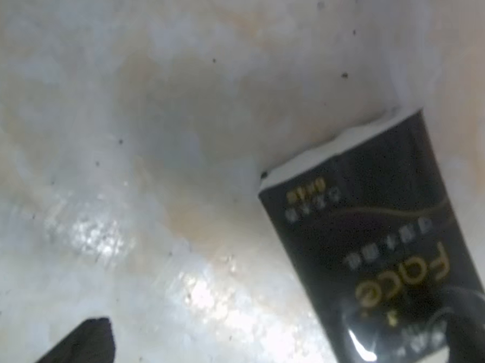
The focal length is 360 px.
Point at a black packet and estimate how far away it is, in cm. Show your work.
Pixel: (355, 202)
Edges: (303, 284), (453, 213)
Apparent size = sqrt((453 - 303)^2 + (284 - 213)^2) = 166 px
Physical size: about 4.3 cm
Distance = focal length * physical size / apparent size = 360 * 4.3 / 166 = 9.3 cm
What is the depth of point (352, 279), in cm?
9.6
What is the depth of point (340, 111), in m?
0.113
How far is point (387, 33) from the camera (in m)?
0.111
